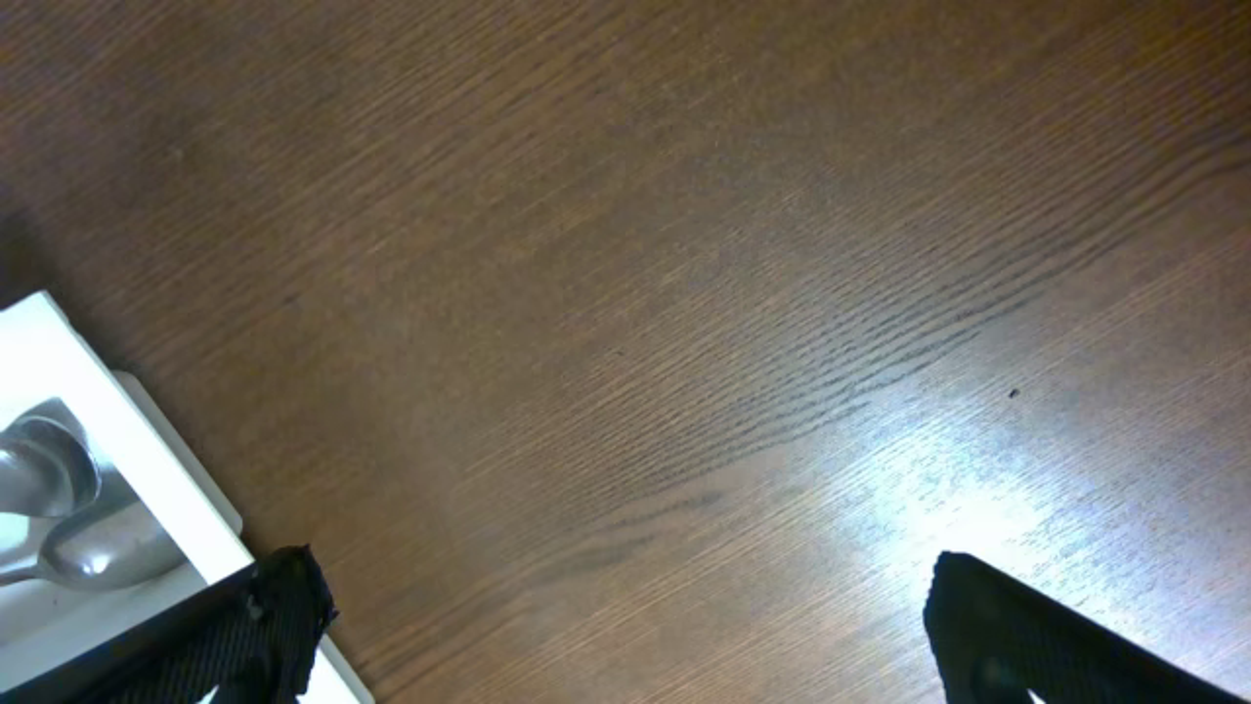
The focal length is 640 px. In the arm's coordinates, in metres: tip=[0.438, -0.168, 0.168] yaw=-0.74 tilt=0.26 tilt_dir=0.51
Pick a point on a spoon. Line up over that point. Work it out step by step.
Spoon: pixel (106, 548)
Where the gripper would land: (585, 359)
Offset right in the image ≈ -0.190 m
Offset up in the image ≈ -0.072 m
Image right, in the arm's axes = (cos(yaw), sin(yaw)) = (cos(-0.74), sin(-0.74)) = (0.738, -0.674)
Image up, in the arm's axes = (-sin(yaw), cos(yaw)) = (0.674, 0.738)
Move = offset right · image right + offset up · image up = -0.190 · (0.738, -0.674) + (-0.072) · (0.674, 0.738) = (-0.189, 0.075) m
Goal = tip + move = (0.438, -0.168) + (-0.189, 0.075) = (0.249, -0.093) m
Length of the move = √((-0.189)² + 0.075²) = 0.203 m
Lined up to begin with (within 0.02 m)? 0.203 ≥ 0.02, so no
